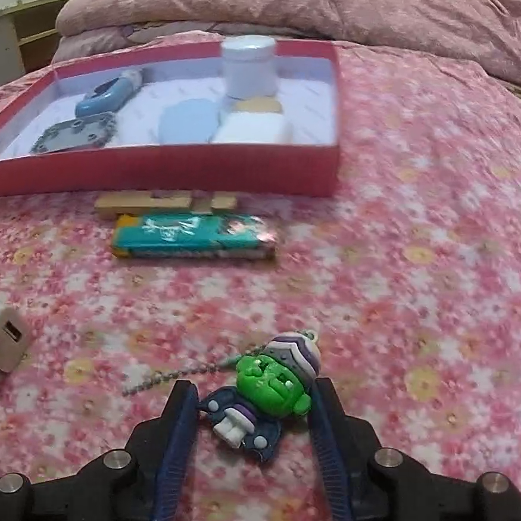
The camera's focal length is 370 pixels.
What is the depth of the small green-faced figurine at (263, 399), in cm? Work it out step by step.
True span ≈ 4.4 cm
Endpoints: (224, 441), (315, 344)
Span in pixels = √((315 − 224)² + (441 − 344)²) = 133 px
Depth = focal length × true span ÷ span in pixels = 370 × 4.4 ÷ 133 = 12.2 cm
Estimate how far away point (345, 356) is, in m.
0.134
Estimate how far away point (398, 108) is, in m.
0.230
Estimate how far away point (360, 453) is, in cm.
8.1
